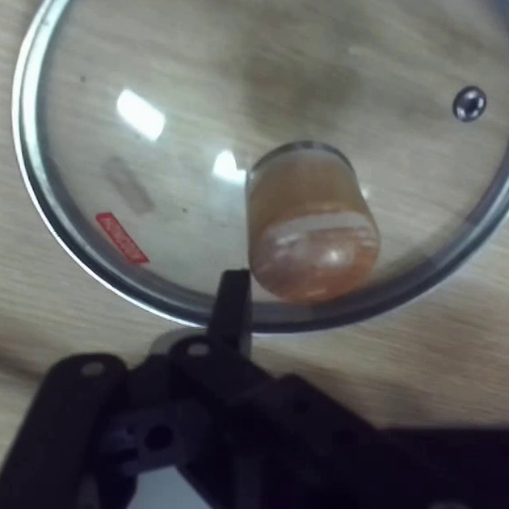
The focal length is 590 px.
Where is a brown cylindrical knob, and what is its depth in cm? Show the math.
Pixel: (315, 243)
Opposite edges: (248, 224), (373, 220)
Span in the image = √((373 − 248)² + (224 − 220)²) = 125 px
Physical span ≈ 3.9 cm
Distance = focal length × physical span / span in the image = 590 × 3.9 / 125 = 18.4 cm
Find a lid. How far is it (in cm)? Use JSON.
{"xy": [229, 41], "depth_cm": 18.8}
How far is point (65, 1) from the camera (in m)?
0.172
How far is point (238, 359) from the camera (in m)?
0.113
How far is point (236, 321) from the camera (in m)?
0.128
